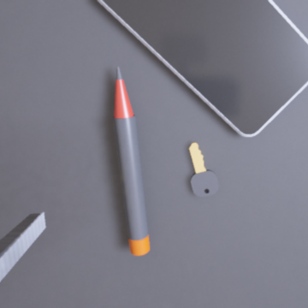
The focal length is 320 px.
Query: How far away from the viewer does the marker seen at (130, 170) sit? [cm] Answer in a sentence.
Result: In camera coordinates, the marker seen at (130, 170) has a depth of 23.0 centimetres.
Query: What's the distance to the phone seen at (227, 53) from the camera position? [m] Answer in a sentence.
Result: Seen from the camera, the phone seen at (227, 53) lies at a depth of 0.207 metres.
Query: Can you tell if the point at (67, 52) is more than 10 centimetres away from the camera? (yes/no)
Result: yes
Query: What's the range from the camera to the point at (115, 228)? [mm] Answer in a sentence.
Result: The estimated depth of the point at (115, 228) from the camera is 262 millimetres.
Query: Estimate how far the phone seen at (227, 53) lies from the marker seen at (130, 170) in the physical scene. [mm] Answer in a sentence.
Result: The vector from the marker seen at (130, 170) to the phone seen at (227, 53) has a length of 103 millimetres.
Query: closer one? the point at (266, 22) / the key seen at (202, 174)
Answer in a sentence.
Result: Of the key seen at (202, 174) and the point at (266, 22), the one nearer the lens is the point at (266, 22).
